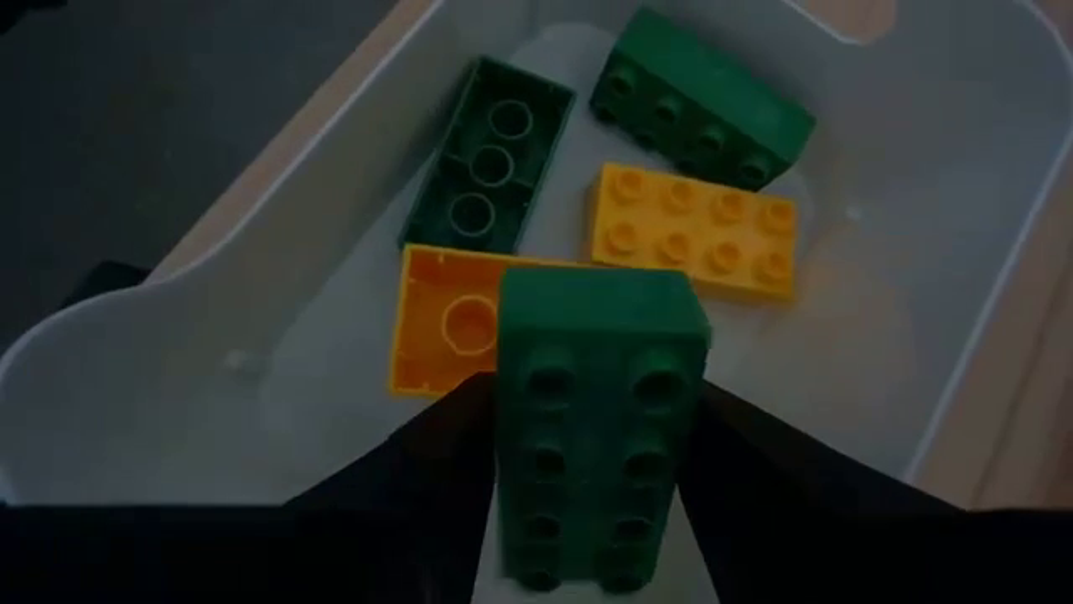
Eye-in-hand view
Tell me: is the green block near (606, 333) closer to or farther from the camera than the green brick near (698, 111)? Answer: Closer.
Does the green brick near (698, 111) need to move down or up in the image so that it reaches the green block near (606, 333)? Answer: Down.
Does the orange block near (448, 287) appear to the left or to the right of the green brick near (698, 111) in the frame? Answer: Left.
